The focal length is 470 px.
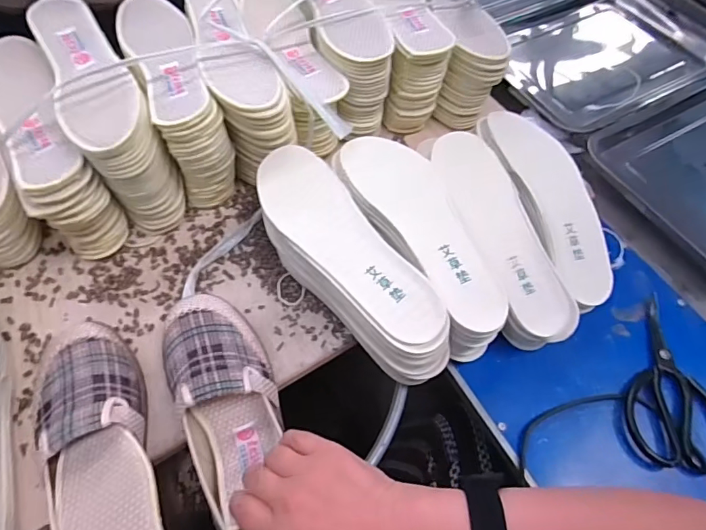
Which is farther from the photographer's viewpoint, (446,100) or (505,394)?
(446,100)

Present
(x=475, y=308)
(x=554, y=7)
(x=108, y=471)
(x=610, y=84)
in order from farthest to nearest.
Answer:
(x=554, y=7)
(x=610, y=84)
(x=475, y=308)
(x=108, y=471)

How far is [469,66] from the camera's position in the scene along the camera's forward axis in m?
0.585

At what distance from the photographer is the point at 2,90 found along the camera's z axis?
48.0cm

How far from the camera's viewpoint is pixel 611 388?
20.03 inches

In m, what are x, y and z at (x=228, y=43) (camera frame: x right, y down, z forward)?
(-0.131, -0.234, 0.496)

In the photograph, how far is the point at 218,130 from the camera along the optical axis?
1.532 ft

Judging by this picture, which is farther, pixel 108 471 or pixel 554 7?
pixel 554 7

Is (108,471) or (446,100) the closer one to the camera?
(108,471)

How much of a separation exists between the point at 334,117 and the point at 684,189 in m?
0.516

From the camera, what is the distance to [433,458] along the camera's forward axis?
57.2cm

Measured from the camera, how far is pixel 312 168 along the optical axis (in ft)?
1.594

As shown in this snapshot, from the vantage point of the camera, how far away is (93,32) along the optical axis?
483mm

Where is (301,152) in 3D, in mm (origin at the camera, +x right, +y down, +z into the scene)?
(-54, -118, 494)

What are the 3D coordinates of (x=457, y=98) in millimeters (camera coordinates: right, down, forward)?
(136, -217, 611)

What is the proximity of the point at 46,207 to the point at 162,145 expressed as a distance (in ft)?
0.386

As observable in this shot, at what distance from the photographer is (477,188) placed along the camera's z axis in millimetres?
513

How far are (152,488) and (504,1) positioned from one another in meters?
0.974

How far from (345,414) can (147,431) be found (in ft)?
2.526

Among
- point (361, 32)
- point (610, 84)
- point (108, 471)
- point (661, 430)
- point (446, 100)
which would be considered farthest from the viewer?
point (610, 84)

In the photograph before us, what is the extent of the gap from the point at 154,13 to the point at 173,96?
0.507 feet

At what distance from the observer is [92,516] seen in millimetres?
342

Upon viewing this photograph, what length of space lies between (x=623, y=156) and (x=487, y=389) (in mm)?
390
